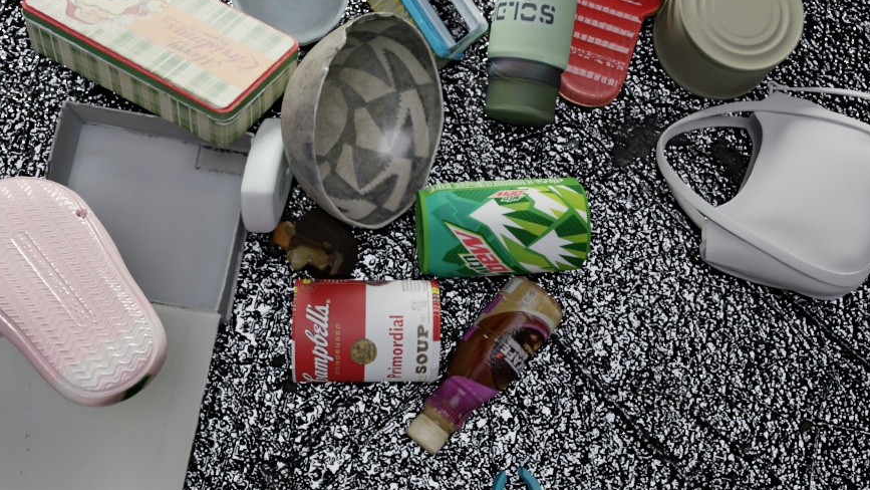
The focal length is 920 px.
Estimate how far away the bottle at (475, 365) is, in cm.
79.1
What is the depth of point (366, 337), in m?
0.726
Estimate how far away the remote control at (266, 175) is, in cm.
77.1
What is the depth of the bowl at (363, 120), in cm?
78.5
